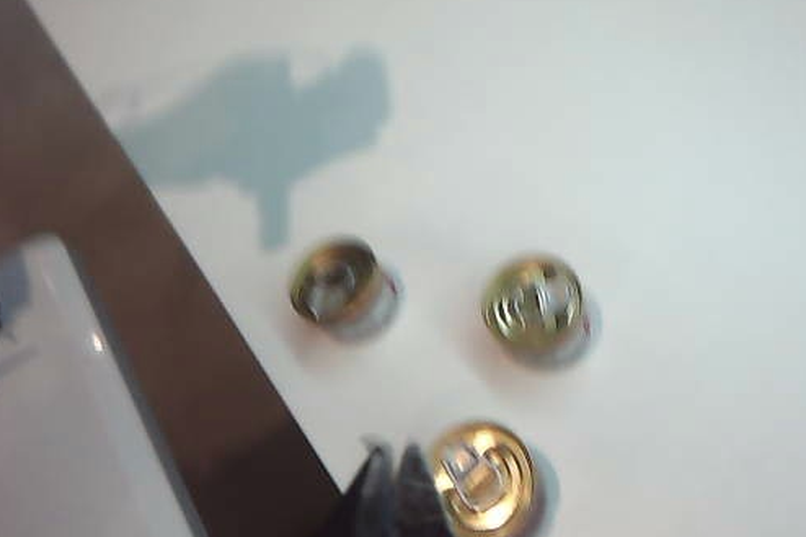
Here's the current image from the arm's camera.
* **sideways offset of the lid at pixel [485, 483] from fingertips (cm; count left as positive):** -1.3
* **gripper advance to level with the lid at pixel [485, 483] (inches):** 5.9
